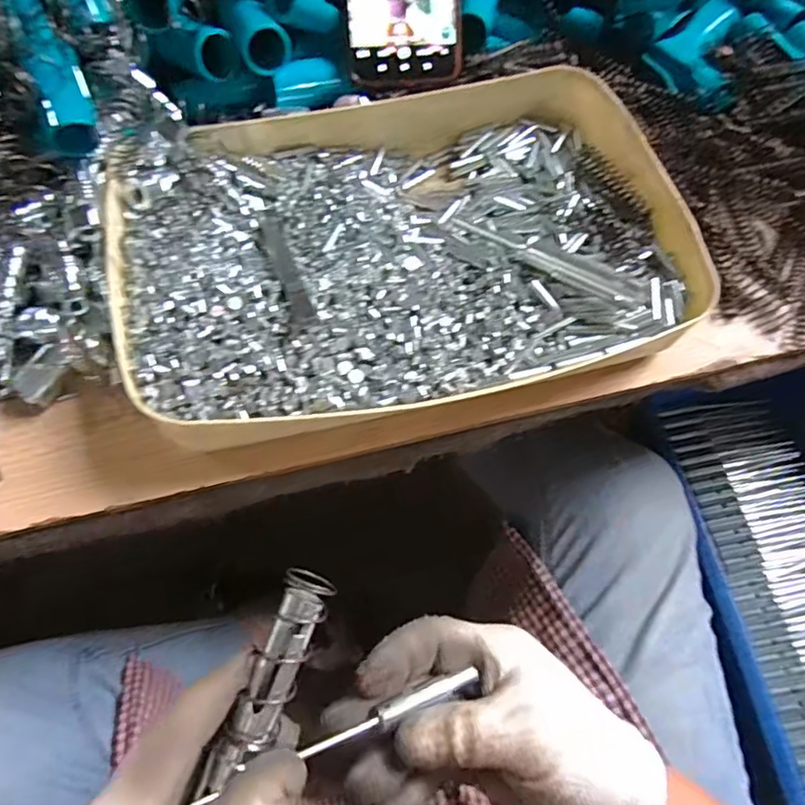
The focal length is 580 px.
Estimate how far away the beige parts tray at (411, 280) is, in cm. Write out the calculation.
Endpoints: (109, 319), (686, 204)
True span ≈ 36.6 cm
Apparent span = √((686 - 109)² + (319 - 204)²) = 588 px
Depth = focal length × true span / apparent span = 580 × 36.6 / 588 = 36.1 cm
